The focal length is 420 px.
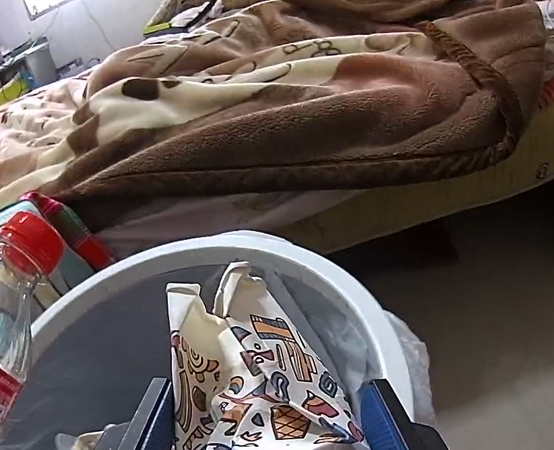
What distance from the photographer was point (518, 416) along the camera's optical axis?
1.833 ft

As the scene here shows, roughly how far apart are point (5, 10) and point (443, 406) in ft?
9.713

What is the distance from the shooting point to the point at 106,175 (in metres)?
0.500

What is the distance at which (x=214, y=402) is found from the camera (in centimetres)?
9.8

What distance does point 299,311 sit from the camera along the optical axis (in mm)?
240

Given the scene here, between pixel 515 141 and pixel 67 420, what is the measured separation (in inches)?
23.33

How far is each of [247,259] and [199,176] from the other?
27.1cm

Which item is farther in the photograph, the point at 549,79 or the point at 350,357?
the point at 549,79

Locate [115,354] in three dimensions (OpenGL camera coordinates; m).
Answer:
(-0.110, -0.085, -0.257)

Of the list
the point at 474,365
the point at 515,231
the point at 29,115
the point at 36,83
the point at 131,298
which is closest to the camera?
the point at 131,298

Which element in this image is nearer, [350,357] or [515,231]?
[350,357]

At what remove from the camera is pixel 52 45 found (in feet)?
7.256

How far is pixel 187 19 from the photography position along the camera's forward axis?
6.805 ft

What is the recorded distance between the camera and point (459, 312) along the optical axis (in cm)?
76.5

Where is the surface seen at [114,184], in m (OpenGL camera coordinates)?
(-0.200, 0.054, -0.489)

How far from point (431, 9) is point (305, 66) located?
1.044ft

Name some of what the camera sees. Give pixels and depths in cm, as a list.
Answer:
- crumpled printed paper wrapper [260, 392]: 9.7 cm
- white trash bin [206, 257]: 25.6 cm

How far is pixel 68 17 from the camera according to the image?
2157 millimetres
